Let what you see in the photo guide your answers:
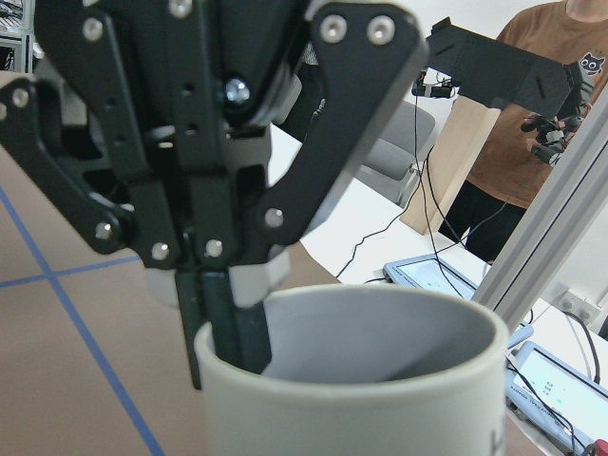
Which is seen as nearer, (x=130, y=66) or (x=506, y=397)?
(x=130, y=66)

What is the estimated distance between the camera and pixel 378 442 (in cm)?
9.5

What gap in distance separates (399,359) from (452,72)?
3.835ft

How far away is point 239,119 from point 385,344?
0.10 metres

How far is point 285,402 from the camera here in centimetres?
9.7

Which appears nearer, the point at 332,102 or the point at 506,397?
the point at 332,102

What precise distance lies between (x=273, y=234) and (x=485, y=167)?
61.45 inches

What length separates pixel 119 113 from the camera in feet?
0.41

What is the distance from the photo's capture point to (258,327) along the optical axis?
5.52 inches

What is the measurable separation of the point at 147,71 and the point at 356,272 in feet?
2.98

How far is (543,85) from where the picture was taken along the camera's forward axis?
103.2 cm

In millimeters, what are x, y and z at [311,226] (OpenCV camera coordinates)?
(2, 0, 119)

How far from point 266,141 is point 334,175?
4.0 cm

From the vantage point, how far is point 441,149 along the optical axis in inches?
48.71

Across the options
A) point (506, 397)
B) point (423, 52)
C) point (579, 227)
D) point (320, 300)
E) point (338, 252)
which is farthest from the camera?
point (338, 252)

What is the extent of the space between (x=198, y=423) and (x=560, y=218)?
1.466ft

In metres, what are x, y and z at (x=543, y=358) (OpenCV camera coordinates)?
(0.483, 0.268, 0.888)

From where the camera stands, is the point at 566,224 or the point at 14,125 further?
the point at 566,224

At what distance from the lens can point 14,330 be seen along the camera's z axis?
472 mm

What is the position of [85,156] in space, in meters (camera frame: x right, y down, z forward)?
(-0.073, -0.023, 0.146)

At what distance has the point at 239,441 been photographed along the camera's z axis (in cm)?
11.0

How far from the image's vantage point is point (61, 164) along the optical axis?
139 millimetres

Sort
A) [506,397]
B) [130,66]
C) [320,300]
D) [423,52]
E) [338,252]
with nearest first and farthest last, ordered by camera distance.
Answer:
1. [423,52]
2. [130,66]
3. [320,300]
4. [506,397]
5. [338,252]
